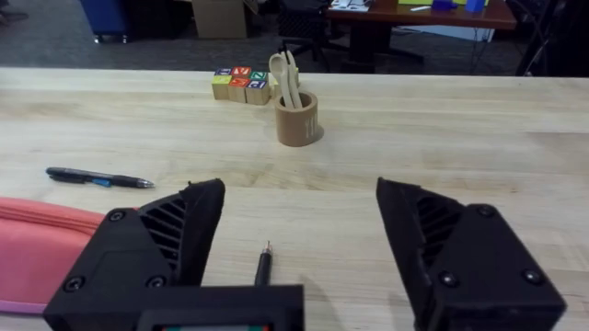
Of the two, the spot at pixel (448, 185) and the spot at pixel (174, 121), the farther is the spot at pixel (174, 121).
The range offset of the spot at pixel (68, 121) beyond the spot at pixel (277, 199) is 135 mm.
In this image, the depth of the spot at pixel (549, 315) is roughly 98 mm.
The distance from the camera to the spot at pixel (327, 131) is 493 mm.
